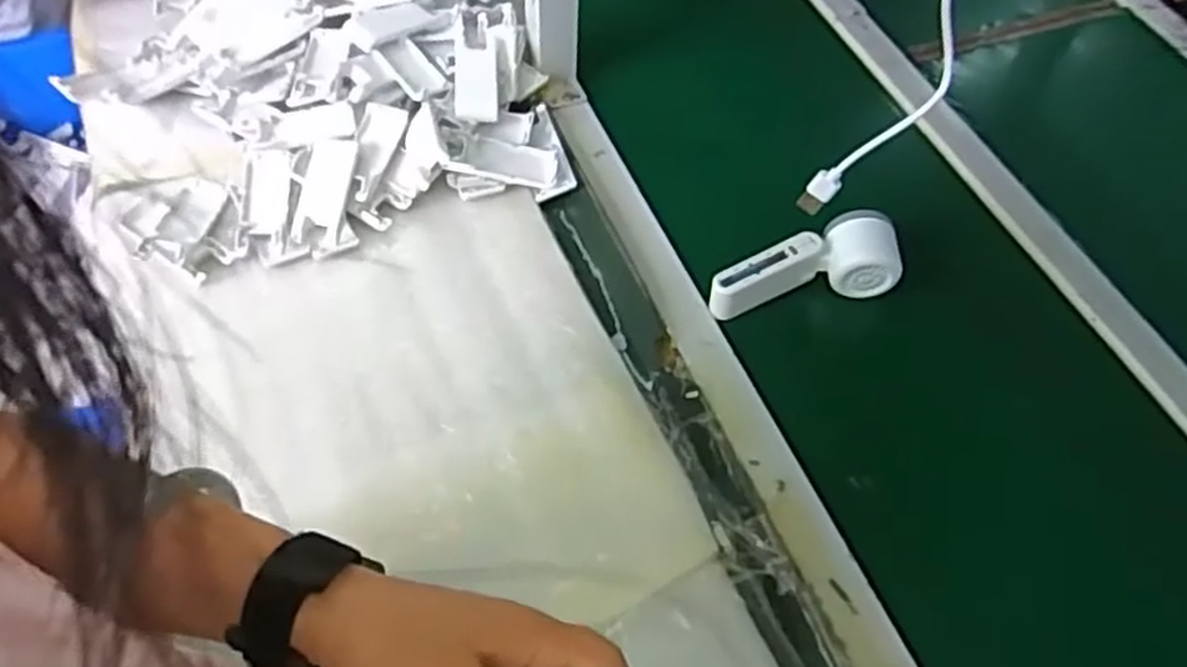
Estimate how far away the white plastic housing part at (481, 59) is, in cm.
80.2
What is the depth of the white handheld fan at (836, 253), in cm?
70.5
